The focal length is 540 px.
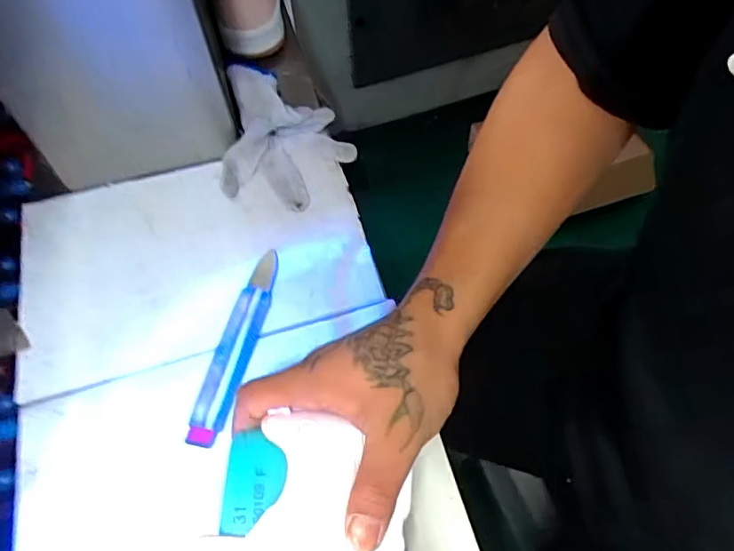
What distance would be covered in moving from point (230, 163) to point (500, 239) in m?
0.27

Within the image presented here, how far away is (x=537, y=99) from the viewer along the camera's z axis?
13.55 inches

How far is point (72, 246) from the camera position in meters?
0.47

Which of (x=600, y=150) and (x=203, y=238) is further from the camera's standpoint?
(x=203, y=238)

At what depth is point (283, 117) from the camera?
52.8cm

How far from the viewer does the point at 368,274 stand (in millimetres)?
462

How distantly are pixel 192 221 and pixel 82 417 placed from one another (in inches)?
7.25

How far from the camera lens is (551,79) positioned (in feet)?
1.13

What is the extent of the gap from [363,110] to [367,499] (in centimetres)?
119.6

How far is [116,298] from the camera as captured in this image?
0.45 meters

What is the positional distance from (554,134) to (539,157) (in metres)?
0.02

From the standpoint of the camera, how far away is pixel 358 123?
4.537ft

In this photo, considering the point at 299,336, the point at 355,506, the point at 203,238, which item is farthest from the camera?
the point at 203,238

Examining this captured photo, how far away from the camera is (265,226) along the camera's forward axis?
49.0 cm

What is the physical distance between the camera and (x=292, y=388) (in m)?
0.31

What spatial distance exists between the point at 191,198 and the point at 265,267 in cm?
11.1

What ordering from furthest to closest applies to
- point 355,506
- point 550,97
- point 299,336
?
point 299,336 > point 550,97 > point 355,506

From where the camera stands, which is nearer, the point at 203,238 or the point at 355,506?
the point at 355,506

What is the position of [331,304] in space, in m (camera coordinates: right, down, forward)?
(-0.030, 0.024, 0.450)

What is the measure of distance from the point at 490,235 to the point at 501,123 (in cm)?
7.8

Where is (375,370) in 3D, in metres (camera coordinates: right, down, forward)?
(0.005, 0.052, 0.301)

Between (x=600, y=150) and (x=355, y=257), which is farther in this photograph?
(x=355, y=257)

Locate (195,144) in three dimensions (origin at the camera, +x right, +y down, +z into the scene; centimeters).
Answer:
(-16.1, -12.3, 51.2)
